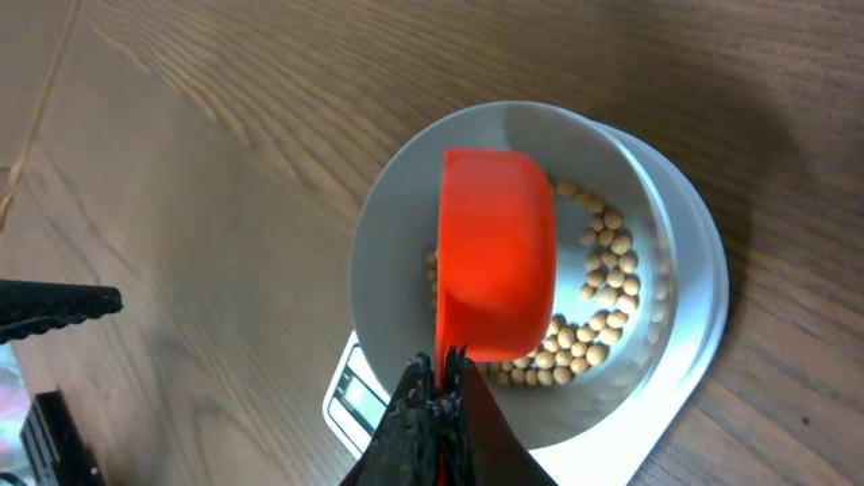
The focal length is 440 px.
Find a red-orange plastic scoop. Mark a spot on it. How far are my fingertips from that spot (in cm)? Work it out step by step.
Where the fingertips would meet: pixel (426, 401), depth ≈ 9.5 cm
Red-orange plastic scoop: pixel (496, 220), depth ≈ 11.0 cm
Ahead = object depth - fingertip depth = 11.0 - 9.5 = 1.5 cm
Right of the fingertips ≈ 1.7 cm
Down from the fingertips ≈ -4.0 cm
Distance = √(ahead² + right² + down²) = √(1.5² + 1.7² + (-4.0)²) = 4.6 cm
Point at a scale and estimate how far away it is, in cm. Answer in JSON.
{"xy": [601, 456], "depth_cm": 17.9}
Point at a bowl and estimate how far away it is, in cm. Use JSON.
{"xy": [550, 412], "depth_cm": 15.3}
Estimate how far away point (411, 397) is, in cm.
8.2
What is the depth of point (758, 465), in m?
0.170
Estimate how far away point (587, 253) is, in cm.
17.2
